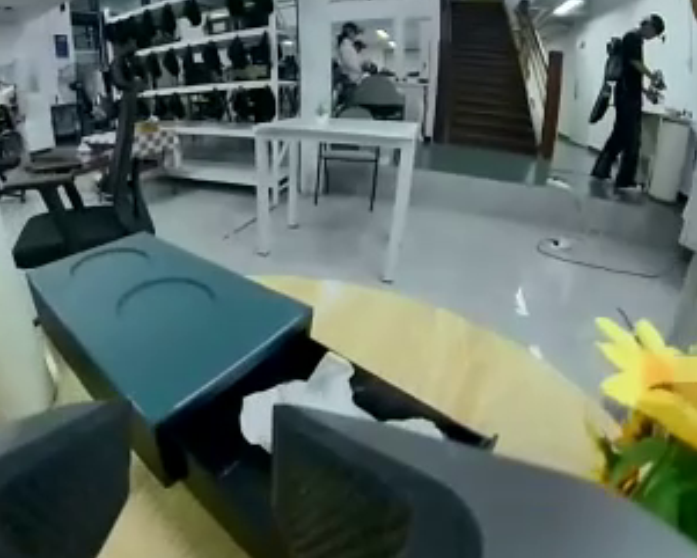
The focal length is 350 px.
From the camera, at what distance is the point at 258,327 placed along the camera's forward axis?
0.824 feet

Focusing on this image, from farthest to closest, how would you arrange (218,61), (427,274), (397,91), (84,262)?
(397,91) > (218,61) > (427,274) > (84,262)

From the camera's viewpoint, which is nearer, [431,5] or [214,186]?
[214,186]

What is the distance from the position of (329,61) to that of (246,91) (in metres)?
0.756

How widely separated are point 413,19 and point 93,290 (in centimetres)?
498.7

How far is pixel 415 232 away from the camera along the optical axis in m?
2.547

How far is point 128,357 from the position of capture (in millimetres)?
196

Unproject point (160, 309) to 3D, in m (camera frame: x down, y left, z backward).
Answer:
(0.027, 0.142, -0.246)

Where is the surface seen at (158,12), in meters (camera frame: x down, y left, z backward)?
(-2.477, 1.526, -2.319)

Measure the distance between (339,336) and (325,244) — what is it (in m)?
1.945

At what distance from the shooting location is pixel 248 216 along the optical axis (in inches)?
100.71

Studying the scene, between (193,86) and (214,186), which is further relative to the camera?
(214,186)

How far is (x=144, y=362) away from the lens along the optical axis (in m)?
0.197

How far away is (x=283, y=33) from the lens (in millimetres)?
2435

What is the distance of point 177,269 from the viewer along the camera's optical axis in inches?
11.56

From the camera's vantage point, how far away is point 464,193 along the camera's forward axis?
3395 millimetres

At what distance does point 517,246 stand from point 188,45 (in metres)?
3.048

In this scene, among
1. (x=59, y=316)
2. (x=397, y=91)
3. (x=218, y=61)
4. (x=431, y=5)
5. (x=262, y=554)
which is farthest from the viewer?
(x=431, y=5)

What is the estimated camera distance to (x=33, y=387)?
0.180 m

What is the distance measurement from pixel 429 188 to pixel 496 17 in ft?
9.506

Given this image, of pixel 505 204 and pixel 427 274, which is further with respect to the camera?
pixel 505 204

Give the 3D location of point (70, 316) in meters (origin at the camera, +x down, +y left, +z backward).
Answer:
(0.035, 0.206, -0.209)

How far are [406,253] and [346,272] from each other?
44.9cm
